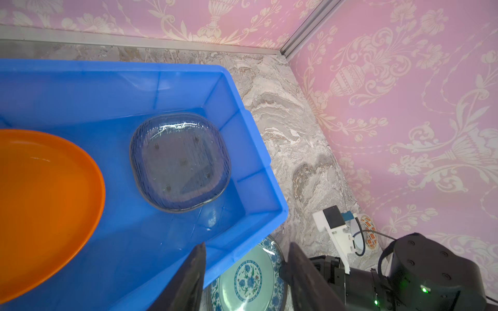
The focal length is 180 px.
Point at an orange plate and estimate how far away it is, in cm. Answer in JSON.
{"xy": [52, 188], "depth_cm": 18.8}
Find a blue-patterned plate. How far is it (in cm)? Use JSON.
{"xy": [249, 287], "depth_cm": 28.7}
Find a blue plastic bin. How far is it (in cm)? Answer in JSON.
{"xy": [87, 101], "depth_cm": 20.9}
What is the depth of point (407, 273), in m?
0.193
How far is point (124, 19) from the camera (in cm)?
30.6
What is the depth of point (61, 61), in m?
0.166
